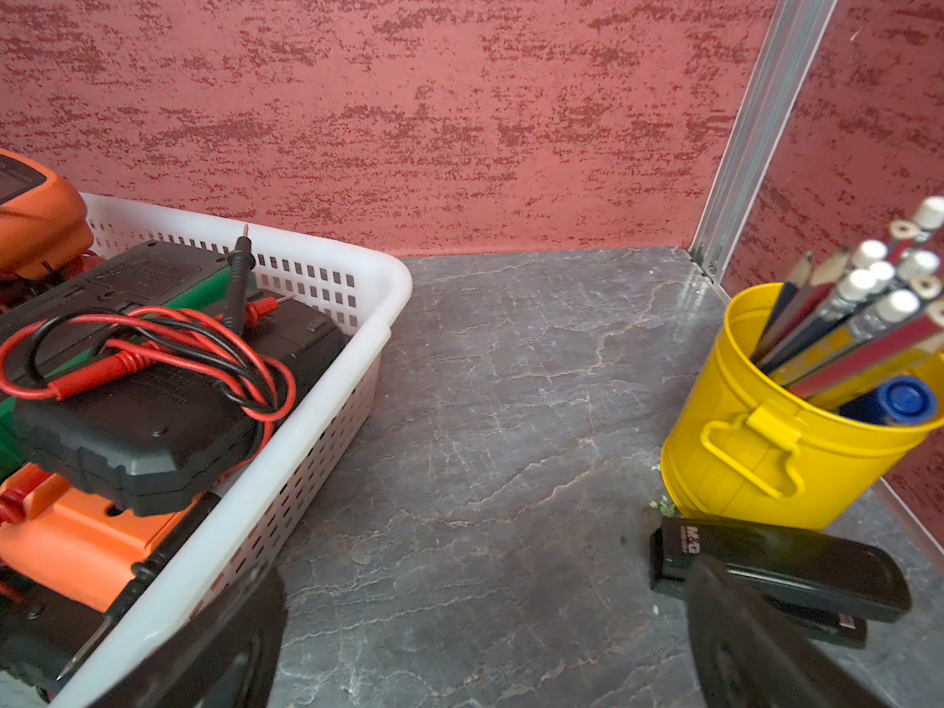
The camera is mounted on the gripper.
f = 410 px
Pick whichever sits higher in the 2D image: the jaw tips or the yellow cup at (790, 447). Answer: In the 2D image, the yellow cup at (790, 447) appears higher than the jaw tips.
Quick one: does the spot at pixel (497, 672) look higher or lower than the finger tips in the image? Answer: The spot at pixel (497, 672) is lower in the image.
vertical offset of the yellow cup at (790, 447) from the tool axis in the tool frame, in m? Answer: The up/down offset of the yellow cup at (790, 447) from the tool axis, in the gripper frame, is 0.024 m down.
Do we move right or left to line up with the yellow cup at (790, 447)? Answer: The answer is right.
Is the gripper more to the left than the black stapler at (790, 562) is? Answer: Yes
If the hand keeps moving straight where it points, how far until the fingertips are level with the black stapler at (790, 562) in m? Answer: I'd say 0.070 m.
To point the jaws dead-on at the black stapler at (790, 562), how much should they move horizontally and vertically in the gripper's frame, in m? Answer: Go 0.145 m to the right and 0.082 m down.
